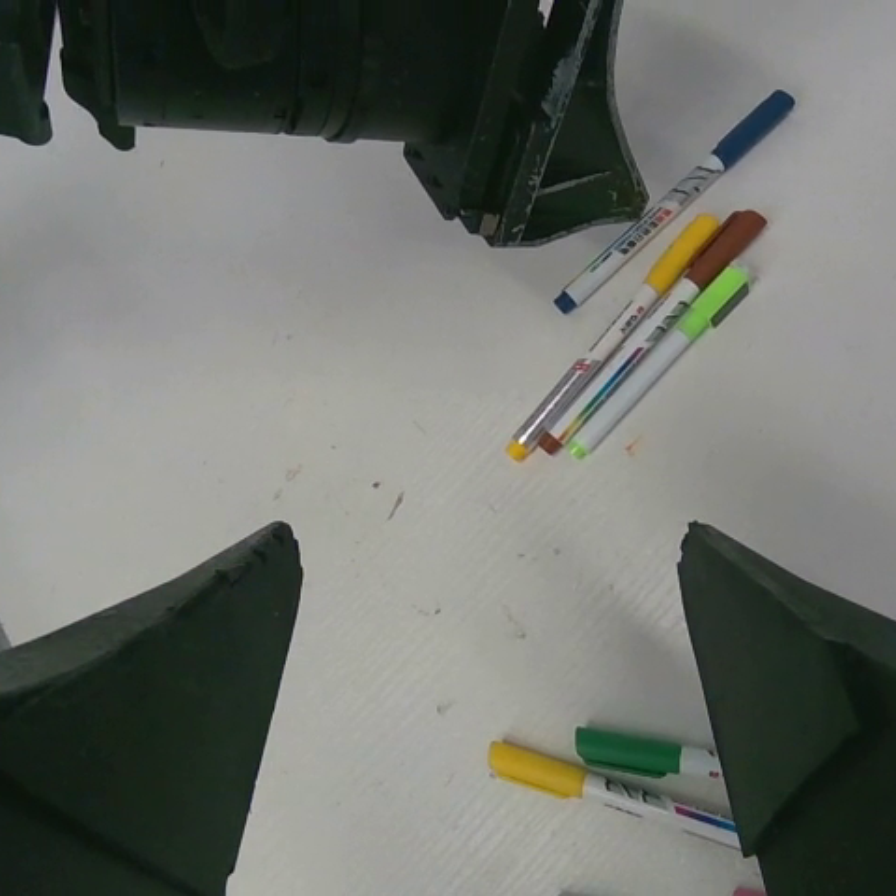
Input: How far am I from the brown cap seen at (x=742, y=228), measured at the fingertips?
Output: ~233 millimeters.
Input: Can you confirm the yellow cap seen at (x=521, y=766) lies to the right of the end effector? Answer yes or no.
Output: Yes.
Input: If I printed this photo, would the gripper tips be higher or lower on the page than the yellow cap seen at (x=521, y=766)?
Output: Higher.
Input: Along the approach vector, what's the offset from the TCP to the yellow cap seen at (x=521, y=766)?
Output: ~8 millimeters.
